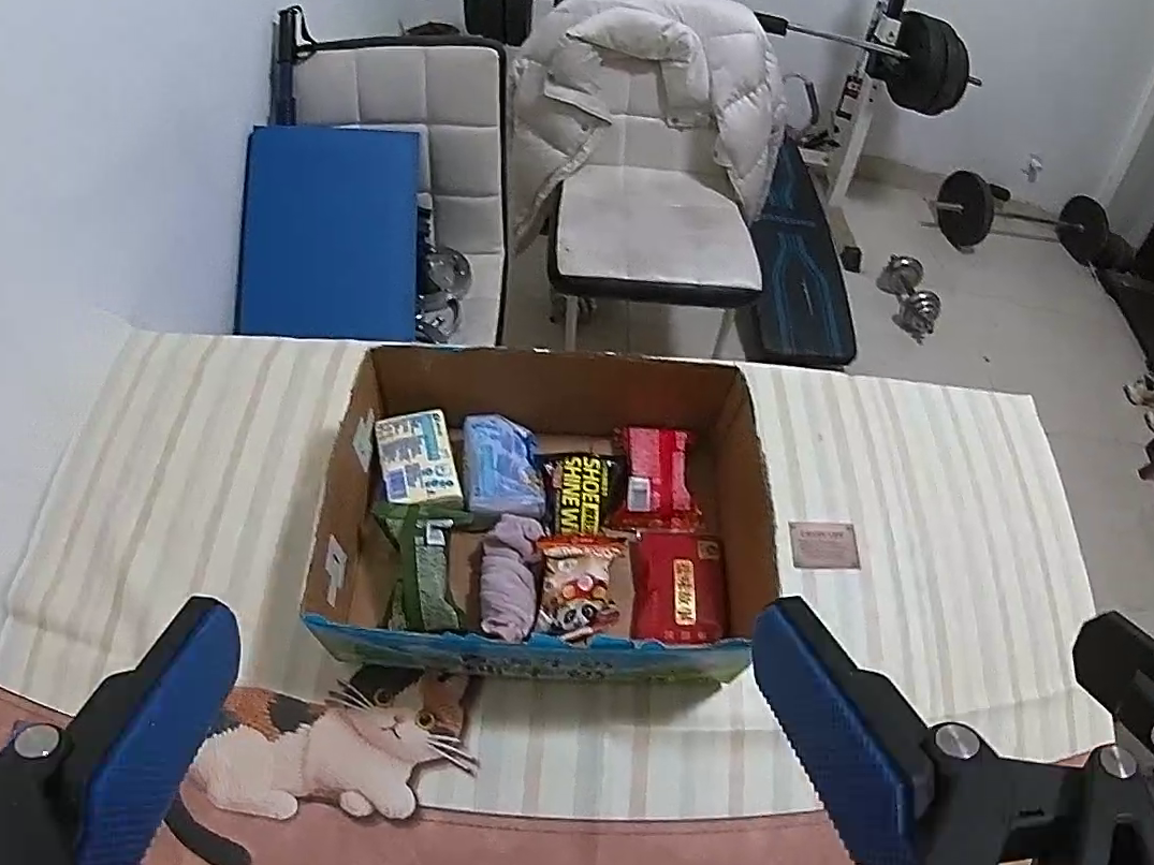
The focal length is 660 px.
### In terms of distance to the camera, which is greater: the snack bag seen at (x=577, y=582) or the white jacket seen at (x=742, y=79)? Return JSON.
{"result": "white jacket"}

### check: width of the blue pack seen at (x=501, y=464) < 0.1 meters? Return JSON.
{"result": true}

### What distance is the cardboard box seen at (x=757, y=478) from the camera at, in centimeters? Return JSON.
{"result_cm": 47.3}

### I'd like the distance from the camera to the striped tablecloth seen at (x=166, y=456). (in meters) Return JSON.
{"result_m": 0.610}

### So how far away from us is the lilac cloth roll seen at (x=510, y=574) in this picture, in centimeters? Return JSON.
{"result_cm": 49.3}

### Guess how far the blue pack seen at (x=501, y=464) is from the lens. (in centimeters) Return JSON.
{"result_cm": 55.4}

